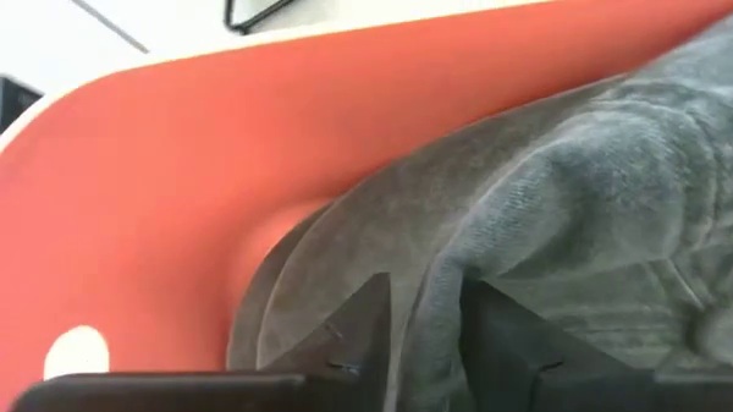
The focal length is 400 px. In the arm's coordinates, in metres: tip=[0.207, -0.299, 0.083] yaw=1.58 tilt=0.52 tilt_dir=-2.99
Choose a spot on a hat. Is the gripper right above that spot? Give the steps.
Hat: at (587, 183)
Spot straight below the gripper: (425, 289)
Gap right in the image ≈ 0.039 m
Gap up in the image ≈ 0.026 m
Image right, in the arm's axes = (cos(yaw), sin(yaw)) = (cos(1.58), sin(1.58)) = (-0.009, 1.000)
Image up, in the arm's axes = (-sin(yaw), cos(yaw)) = (-1.000, -0.009)
Move = gap right × image right + gap up × image up = 0.039 × (-0.009, 1.000) + 0.026 × (-1.000, -0.009) = (-0.026, 0.039) m
New position = tip + move = (0.207, -0.299) + (-0.026, 0.039) = (0.181, -0.260) m
Length of the move = √((-0.026)² + 0.039²) = 0.047 m
Lined up (within 0.02 m)? 0.047 ≥ 0.02, so no
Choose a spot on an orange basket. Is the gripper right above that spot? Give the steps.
Orange basket: at (183, 183)
Spot straight below the gripper: (425, 289)
Gap right in the image ≈ -0.083 m
Gap up in the image ≈ 0.036 m
Image right, in the arm's axes = (cos(yaw), sin(yaw)) = (cos(1.58), sin(1.58)) = (-0.009, 1.000)
Image up, in the arm's axes = (-sin(yaw), cos(yaw)) = (-1.000, -0.009)
Move = gap right × image right + gap up × image up = -0.083 × (-0.009, 1.000) + 0.036 × (-1.000, -0.009) = (-0.035, -0.083) m
New position = tip + move = (0.207, -0.299) + (-0.035, -0.083) = (0.172, -0.382) m
Length of the move = √((-0.035)² + (-0.083)²) = 0.090 m
Lined up (within 0.02 m)? 0.090 ≥ 0.02, so no
